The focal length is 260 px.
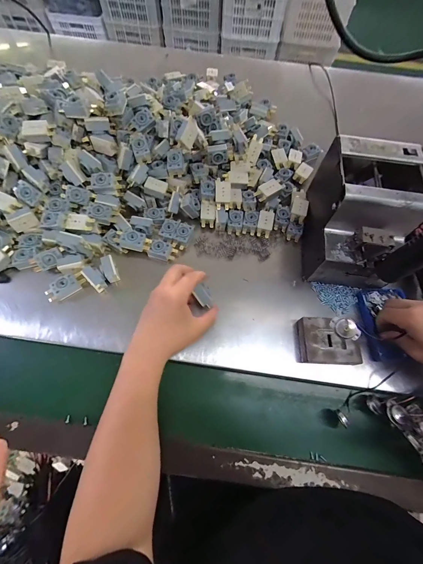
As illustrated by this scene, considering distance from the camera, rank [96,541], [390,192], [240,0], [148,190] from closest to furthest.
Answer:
[96,541], [390,192], [148,190], [240,0]

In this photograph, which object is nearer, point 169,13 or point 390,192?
point 390,192

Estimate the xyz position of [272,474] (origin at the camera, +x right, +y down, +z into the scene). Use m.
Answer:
(0.082, 0.258, 0.341)

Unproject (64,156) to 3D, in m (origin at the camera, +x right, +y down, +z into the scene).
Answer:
(-0.250, -0.214, 0.435)

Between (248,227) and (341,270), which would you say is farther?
(248,227)

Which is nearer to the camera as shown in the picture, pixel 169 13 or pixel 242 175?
pixel 242 175

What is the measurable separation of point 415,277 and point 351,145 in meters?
0.233

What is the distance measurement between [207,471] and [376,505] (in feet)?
0.716

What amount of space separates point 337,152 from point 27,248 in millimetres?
506

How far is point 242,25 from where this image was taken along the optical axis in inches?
62.33

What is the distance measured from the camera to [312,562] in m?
0.322

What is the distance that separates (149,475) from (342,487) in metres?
0.254

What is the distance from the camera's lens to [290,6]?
1491mm

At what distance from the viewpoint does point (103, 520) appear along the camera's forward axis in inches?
10.72

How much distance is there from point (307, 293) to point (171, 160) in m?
0.326

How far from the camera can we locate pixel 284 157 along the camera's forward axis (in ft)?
1.717

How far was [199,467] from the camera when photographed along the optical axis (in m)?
0.341

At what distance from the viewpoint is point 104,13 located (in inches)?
66.15

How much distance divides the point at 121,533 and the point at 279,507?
219 mm

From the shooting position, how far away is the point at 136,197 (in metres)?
0.457

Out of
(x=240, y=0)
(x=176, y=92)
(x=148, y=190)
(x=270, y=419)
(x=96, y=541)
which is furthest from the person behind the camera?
(x=240, y=0)

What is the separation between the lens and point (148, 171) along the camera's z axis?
0.458m

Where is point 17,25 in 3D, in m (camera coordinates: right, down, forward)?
(-1.369, -1.809, 1.800)
